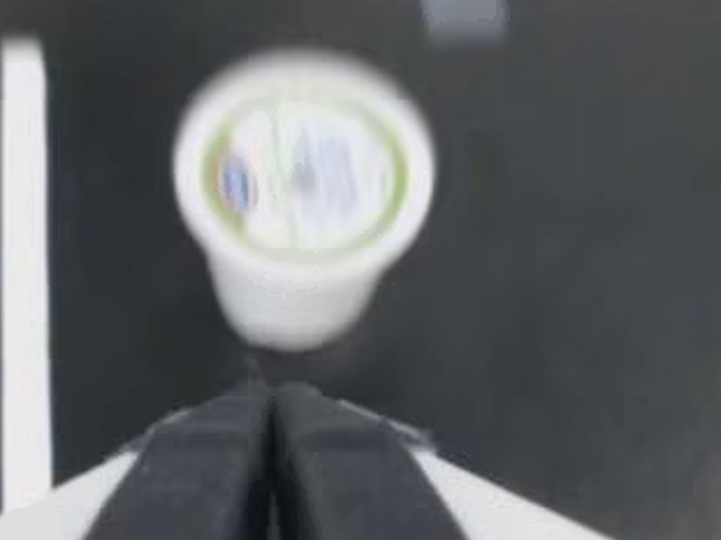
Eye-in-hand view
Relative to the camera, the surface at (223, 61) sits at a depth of fourteen inches.
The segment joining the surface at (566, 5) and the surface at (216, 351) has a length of five inches.
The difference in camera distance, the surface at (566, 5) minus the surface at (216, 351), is two inches.
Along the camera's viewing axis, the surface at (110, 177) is thirteen inches out.
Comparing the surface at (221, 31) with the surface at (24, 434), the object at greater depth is the surface at (221, 31).
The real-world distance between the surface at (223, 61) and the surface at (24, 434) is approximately four inches.
